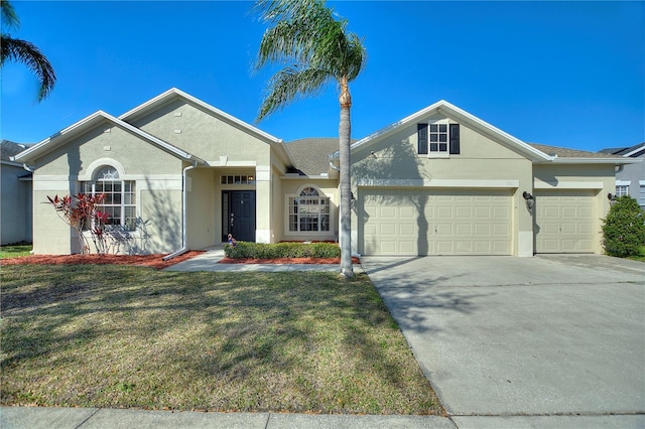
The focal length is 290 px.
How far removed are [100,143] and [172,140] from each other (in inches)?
89.9

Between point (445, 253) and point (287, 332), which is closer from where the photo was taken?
point (287, 332)

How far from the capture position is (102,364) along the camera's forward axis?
3.15m

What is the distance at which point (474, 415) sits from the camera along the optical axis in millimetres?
2506

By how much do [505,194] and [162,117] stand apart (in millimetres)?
13358

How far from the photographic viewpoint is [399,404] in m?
2.60

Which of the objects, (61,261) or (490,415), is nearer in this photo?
(490,415)

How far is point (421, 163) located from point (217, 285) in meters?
7.89

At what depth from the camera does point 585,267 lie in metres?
8.60

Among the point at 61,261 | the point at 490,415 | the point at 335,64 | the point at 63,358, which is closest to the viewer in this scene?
the point at 490,415

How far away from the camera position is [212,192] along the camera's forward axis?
12711 mm

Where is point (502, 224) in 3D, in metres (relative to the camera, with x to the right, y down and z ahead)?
(6.61, 0.35, 10.67)

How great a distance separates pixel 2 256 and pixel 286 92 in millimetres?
10886

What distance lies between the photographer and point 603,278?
7.29 meters

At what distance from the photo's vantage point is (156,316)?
14.6 ft

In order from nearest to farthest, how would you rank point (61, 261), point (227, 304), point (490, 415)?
point (490, 415), point (227, 304), point (61, 261)

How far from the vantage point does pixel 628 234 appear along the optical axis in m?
10.1

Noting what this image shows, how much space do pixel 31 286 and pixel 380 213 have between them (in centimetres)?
940

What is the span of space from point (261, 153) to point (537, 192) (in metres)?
10.6

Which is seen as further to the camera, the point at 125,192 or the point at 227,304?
the point at 125,192

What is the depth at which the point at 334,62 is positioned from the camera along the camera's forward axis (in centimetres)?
697

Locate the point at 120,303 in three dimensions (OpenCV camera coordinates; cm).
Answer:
(-351, 155, 504)

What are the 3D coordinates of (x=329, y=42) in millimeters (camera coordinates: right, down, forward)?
(147, -3845, 6500)
